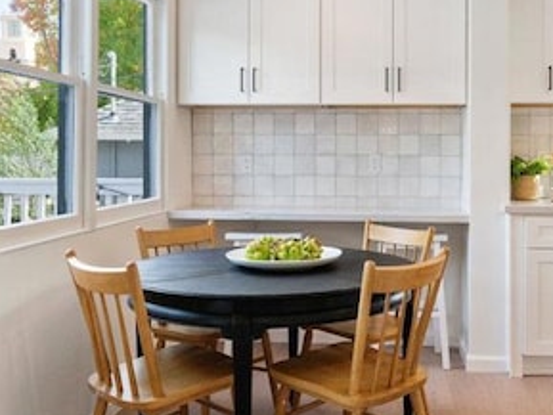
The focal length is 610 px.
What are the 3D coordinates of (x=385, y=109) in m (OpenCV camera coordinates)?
(0.73, -0.65, 3.93)

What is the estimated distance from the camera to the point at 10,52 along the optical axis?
2.36 m

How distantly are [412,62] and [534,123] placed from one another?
3.02 ft

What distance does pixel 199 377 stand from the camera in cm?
211

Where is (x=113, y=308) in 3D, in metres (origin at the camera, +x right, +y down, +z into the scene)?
(-0.75, 0.47, 3.02)

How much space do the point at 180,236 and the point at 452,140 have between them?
1.87 metres

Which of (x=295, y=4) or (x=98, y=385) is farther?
(x=295, y=4)

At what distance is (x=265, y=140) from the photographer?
4101 mm

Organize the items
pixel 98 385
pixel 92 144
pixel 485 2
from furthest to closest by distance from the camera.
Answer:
pixel 485 2
pixel 92 144
pixel 98 385

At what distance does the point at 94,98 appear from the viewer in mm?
2834

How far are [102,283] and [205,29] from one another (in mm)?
2370

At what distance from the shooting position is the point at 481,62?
3.38 m

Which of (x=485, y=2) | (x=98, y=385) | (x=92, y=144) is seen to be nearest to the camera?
(x=98, y=385)

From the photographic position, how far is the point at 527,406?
293 cm

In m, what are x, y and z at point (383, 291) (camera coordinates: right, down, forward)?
(0.33, 0.25, 1.83)

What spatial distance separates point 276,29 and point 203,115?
0.80 m

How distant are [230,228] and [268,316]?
2195mm

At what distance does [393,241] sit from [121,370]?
1369mm

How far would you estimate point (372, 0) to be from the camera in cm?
361

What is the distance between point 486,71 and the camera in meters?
3.37

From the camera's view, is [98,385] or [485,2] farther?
[485,2]

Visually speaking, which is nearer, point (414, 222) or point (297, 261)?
point (297, 261)

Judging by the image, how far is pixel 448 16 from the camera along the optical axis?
3.51 meters
